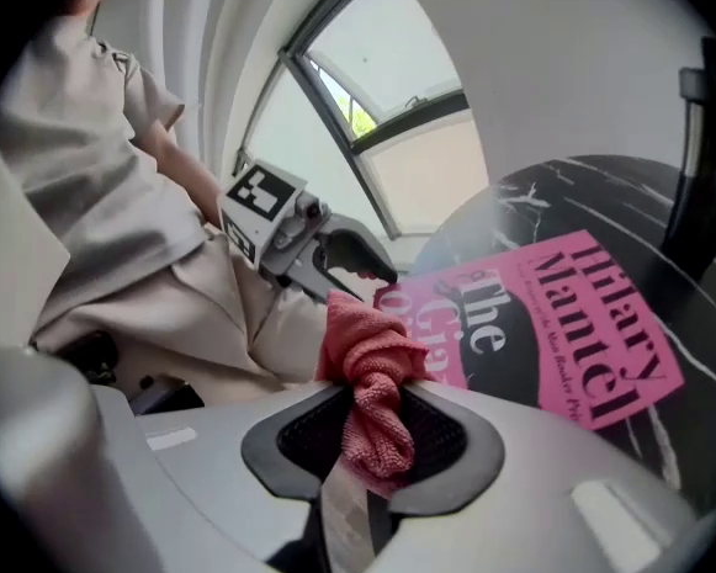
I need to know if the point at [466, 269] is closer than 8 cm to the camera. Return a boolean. False
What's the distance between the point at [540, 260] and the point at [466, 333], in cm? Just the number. 10.1
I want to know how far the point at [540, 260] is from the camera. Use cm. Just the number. 12.4
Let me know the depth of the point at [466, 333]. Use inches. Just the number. 5.1
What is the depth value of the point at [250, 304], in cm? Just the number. 27.8
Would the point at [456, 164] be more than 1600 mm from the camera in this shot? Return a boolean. False
